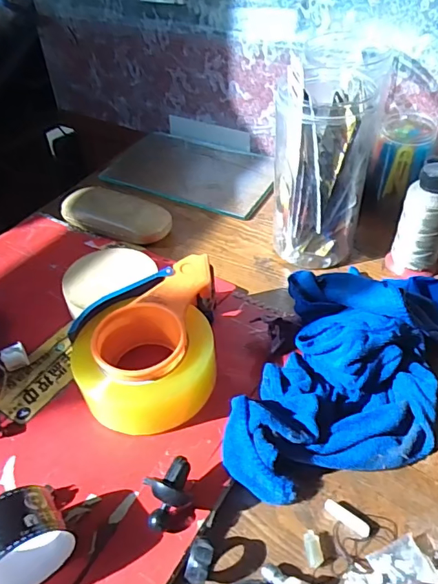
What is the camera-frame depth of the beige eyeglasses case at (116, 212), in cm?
61.1
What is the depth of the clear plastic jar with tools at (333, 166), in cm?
51.8
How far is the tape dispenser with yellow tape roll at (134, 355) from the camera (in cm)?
42.8
